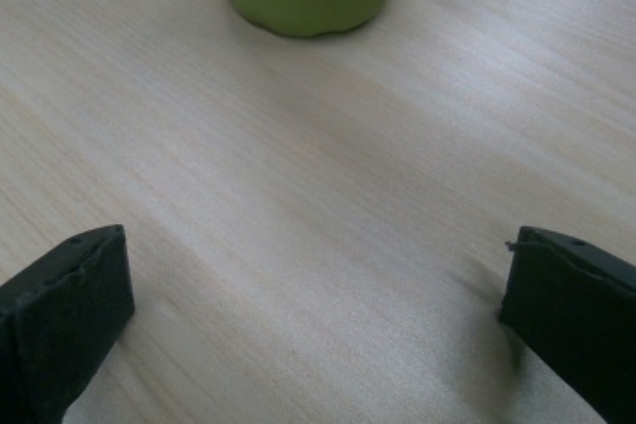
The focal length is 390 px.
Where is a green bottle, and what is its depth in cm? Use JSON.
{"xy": [297, 18], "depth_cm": 13.0}
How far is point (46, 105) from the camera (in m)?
0.128
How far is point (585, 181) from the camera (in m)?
0.114
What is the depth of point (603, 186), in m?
0.113
